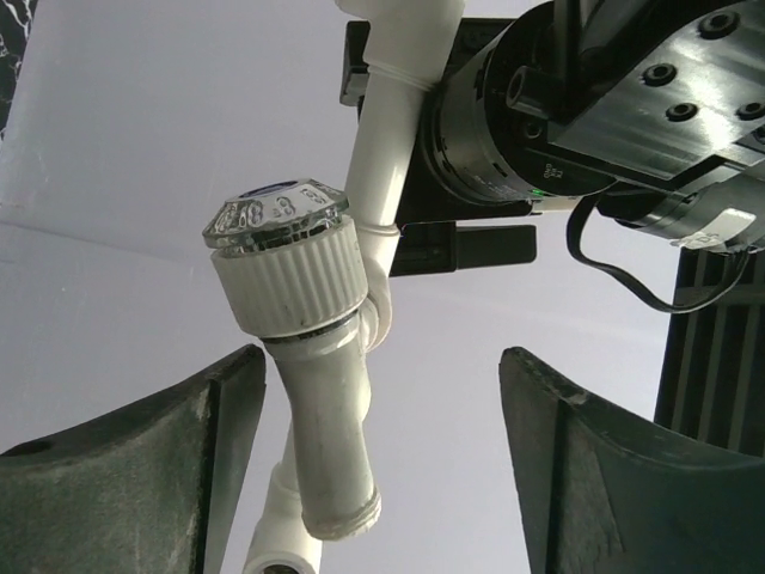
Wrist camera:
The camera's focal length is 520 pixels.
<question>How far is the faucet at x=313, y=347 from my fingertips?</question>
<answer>2.3 centimetres</answer>
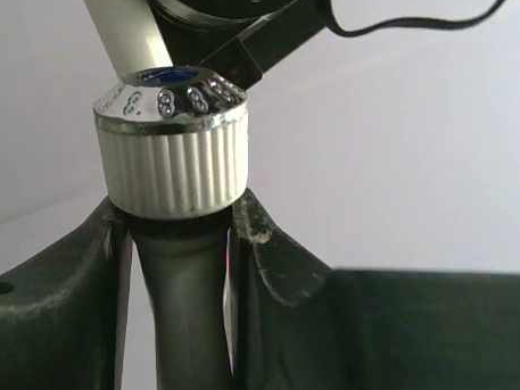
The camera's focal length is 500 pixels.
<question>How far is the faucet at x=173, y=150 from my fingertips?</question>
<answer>5.2 centimetres</answer>
